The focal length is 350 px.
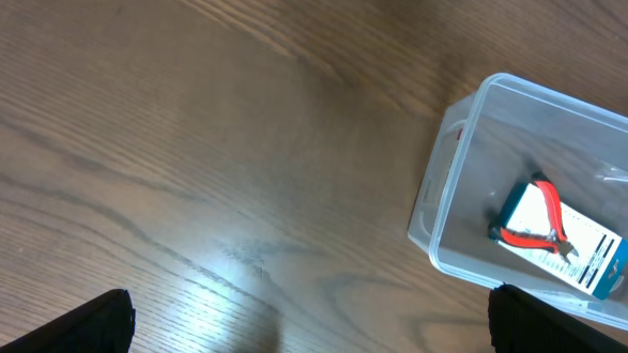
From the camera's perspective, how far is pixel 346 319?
389 millimetres

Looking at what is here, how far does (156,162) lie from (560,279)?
0.49 meters

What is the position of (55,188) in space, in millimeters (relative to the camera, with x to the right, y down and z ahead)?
(-269, 13, 364)

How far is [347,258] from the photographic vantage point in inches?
15.32

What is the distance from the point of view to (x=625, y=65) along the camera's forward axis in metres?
0.42

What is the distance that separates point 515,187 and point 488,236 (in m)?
0.07

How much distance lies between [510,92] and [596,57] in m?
0.21

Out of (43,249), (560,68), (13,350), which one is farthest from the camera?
(560,68)

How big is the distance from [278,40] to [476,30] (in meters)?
0.23

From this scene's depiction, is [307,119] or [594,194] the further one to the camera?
[594,194]

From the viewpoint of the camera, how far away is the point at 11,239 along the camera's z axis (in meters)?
0.36

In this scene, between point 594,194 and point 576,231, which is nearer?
point 576,231

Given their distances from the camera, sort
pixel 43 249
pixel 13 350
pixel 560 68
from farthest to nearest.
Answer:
pixel 560 68, pixel 43 249, pixel 13 350

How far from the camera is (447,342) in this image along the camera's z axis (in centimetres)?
40.0

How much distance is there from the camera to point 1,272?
1.183 feet

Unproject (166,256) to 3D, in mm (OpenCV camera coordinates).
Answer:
(-158, 86, 374)

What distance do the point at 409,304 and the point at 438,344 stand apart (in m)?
0.06

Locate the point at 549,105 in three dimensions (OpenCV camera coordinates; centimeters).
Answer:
(21.7, -6.6, 31.4)

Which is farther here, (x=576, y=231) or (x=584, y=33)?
(x=584, y=33)

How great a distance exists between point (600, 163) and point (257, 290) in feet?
1.44

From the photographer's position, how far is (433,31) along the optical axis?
39.7cm

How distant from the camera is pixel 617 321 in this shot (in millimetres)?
377

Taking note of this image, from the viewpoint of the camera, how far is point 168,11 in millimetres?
373
